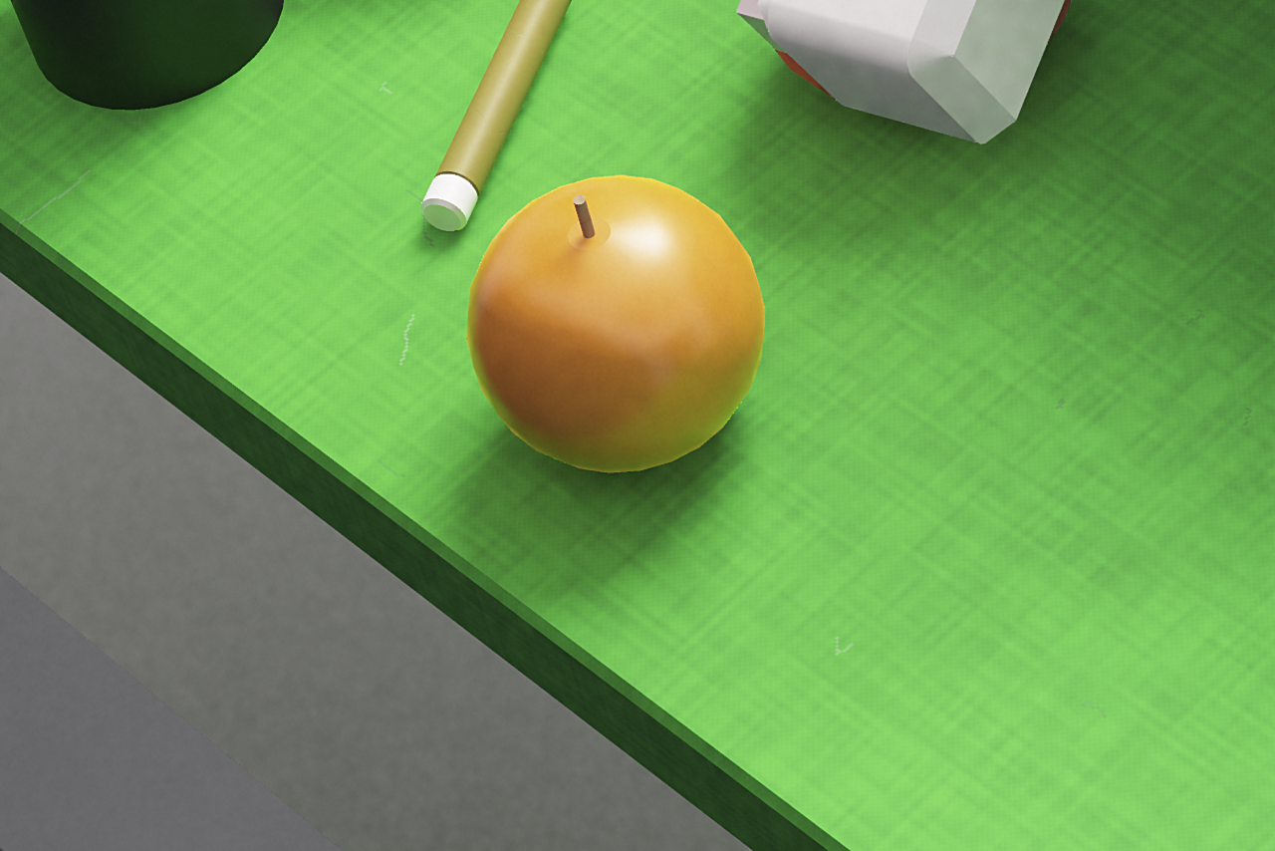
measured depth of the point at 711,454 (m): 0.923
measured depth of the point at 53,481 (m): 2.142
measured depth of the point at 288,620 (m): 2.062
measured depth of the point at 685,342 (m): 0.887
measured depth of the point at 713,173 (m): 0.972
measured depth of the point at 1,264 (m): 1.028
